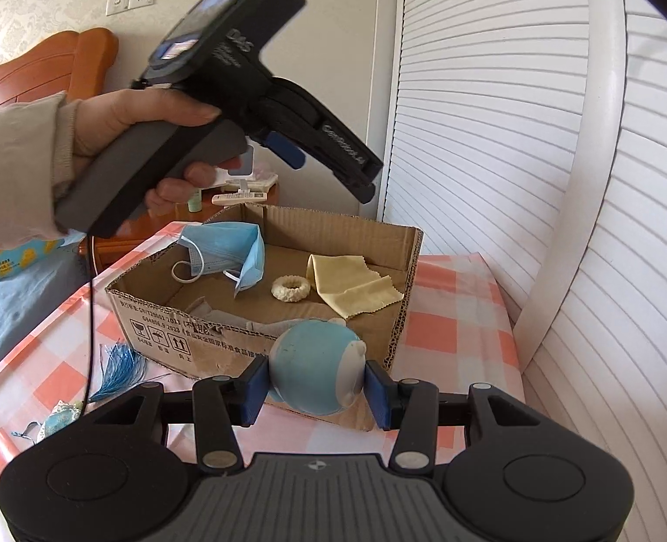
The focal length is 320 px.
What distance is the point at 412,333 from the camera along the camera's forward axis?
332mm

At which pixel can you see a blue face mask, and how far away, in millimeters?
(223, 248), 361 millimeters

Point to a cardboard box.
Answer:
(371, 336)

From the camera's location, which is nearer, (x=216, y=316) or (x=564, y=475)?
(x=564, y=475)

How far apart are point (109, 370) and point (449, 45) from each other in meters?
0.774

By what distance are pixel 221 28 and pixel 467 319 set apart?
1.188 feet

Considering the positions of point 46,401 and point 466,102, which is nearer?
point 46,401

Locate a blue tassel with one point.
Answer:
(118, 371)

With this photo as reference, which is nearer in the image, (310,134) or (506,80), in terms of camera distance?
(310,134)

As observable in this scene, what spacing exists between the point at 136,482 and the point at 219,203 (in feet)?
2.518

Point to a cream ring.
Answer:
[291,289]

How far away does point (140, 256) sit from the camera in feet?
1.427

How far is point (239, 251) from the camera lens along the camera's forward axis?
0.378 meters

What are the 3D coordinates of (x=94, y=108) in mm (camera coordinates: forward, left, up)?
(123, 126, 91)

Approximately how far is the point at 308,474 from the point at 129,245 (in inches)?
27.95

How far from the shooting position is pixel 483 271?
1.503 feet

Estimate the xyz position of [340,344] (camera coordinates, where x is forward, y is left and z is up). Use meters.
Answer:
(0.127, -0.003, -0.029)

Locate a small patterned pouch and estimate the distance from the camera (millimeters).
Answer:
(60,416), 181 millimeters

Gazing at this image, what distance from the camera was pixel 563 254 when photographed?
278 millimetres

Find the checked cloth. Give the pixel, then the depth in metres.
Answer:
(459, 340), 0.325 metres

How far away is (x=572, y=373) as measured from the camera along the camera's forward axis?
0.836 feet

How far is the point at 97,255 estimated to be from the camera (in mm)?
596

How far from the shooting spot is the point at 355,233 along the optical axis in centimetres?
42.0
